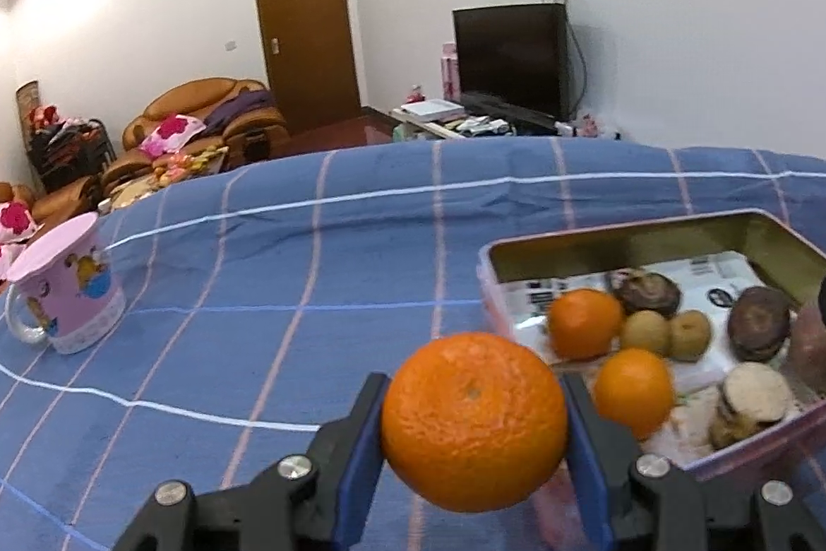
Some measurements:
To place the mandarin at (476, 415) at the blue checked cloth at (287, 278), which direction across the image would it travel, left or right?
=> left
Against the mandarin as a reference, what is the depth of the blue checked cloth at (287, 278) relative to the camera? Answer farther or closer.
=> farther
Is the mandarin too big across to fit between gripper fingers set to 100 millimeters? Return a boolean.
=> false
Assuming the mandarin stays put, should the blue checked cloth at (287, 278) be carried down or up in the picture to reach it?
=> down
